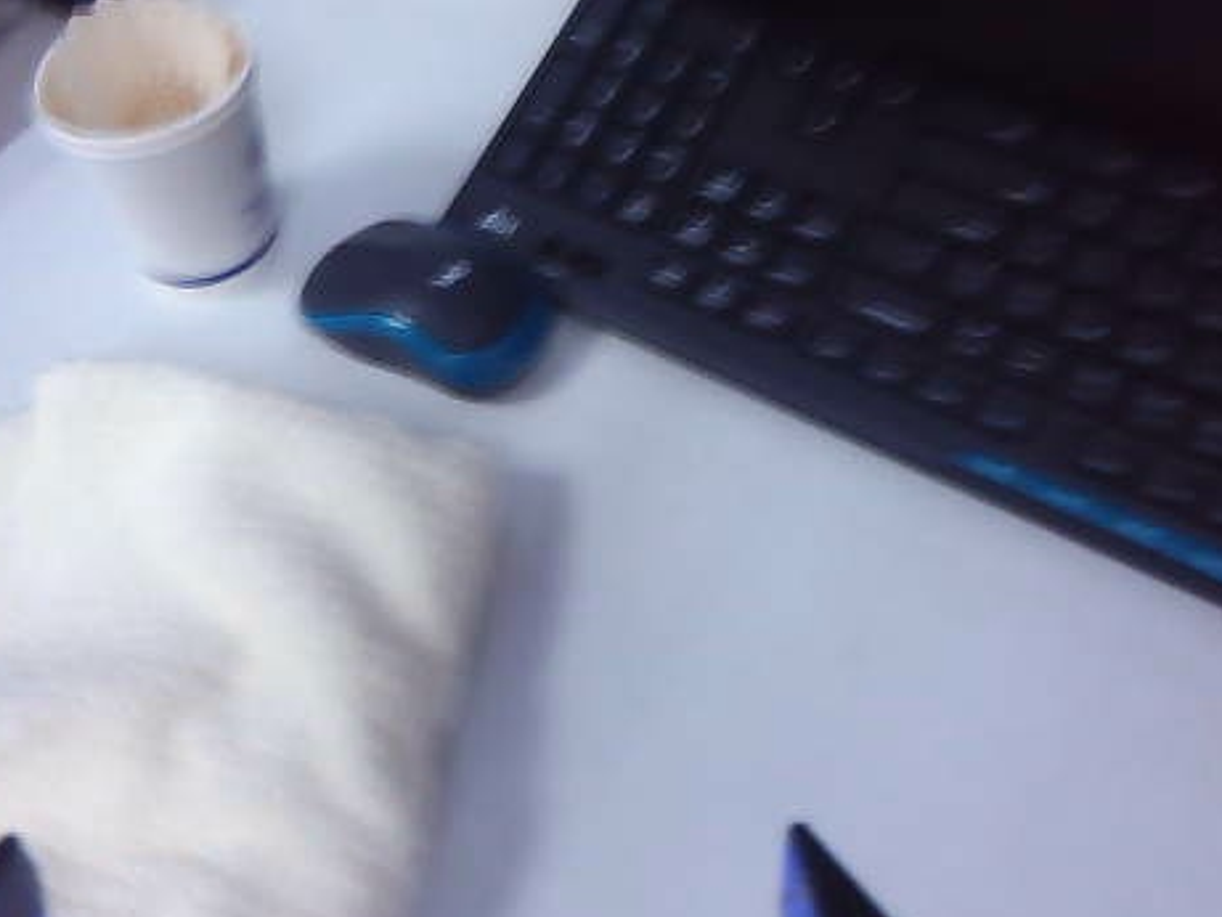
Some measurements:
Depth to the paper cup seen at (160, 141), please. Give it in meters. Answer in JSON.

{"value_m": 0.393}

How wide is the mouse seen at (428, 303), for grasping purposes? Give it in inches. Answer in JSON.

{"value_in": 2.2}

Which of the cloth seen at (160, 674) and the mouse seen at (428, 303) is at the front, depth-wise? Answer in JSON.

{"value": "cloth"}

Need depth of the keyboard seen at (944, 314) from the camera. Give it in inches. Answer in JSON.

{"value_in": 15.6}

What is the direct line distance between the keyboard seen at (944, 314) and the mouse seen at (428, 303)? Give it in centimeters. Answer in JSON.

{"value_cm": 17.2}

